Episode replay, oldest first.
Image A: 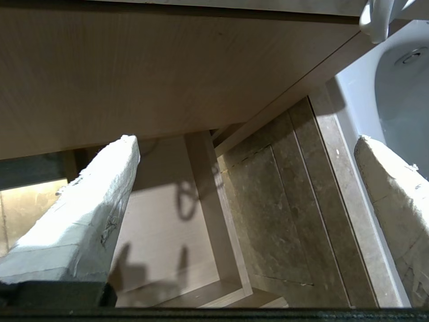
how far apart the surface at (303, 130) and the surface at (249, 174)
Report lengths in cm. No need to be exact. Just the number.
24
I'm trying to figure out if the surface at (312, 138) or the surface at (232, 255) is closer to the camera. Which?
surface at (312, 138)
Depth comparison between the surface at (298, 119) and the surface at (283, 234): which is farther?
surface at (283, 234)
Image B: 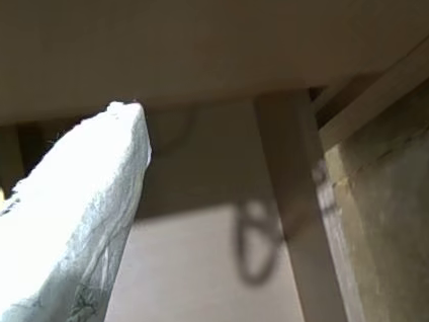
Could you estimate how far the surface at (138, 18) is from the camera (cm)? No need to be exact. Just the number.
37
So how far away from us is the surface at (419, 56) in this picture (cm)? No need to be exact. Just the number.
53
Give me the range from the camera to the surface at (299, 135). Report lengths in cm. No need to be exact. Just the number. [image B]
68
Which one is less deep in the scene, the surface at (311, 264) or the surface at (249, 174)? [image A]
surface at (311, 264)
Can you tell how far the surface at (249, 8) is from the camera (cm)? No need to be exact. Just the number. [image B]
38
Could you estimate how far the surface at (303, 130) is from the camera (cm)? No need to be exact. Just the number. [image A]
51
